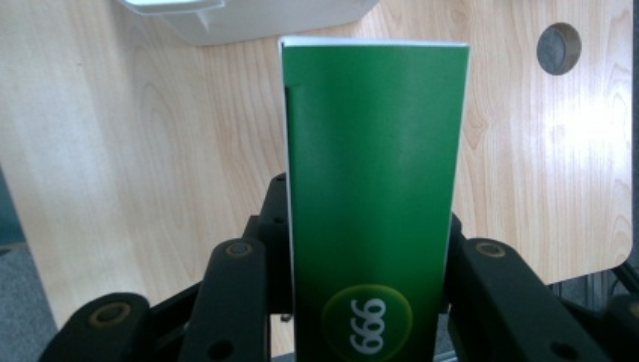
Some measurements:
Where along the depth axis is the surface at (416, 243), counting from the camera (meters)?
Roughly 0.068 m from the viewpoint.
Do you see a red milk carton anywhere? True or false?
false
